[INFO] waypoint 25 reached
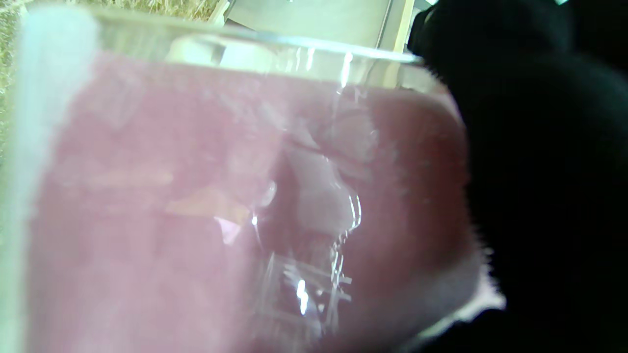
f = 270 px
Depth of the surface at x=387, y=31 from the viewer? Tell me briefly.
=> The surface at x=387, y=31 sits about 727 millimeters away.
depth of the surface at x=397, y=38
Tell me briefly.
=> Maybe 722 millimeters.
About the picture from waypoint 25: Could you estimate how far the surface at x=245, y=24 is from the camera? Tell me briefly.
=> Roughly 696 millimeters from the viewpoint.
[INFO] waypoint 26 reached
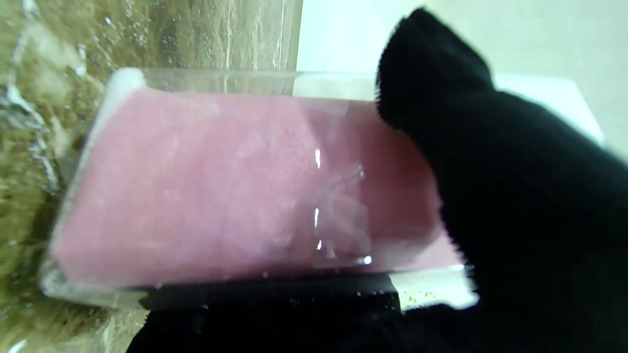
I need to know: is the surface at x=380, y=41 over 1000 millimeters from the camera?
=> Nope
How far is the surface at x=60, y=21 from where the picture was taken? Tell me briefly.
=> 78 millimeters, roughly.
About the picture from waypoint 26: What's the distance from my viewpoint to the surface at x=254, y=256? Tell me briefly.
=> Somewhere near 69 millimeters.
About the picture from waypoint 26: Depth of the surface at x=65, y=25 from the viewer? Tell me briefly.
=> Looks like 79 millimeters.
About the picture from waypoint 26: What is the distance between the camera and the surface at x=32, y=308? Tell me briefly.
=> It's 77 millimeters away.
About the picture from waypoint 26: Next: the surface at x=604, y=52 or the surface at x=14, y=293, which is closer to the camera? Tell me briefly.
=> Looks like the surface at x=14, y=293.
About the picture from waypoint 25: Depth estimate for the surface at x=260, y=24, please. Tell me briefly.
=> The camera is 702 millimeters from the surface at x=260, y=24.
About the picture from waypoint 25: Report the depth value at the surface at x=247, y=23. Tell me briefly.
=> Somewhere near 699 millimeters.
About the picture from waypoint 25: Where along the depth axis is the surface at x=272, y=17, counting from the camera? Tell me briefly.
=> Estimated at 715 millimeters.
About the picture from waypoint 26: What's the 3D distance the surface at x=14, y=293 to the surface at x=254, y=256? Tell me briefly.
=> They're about 68 millimeters apart.
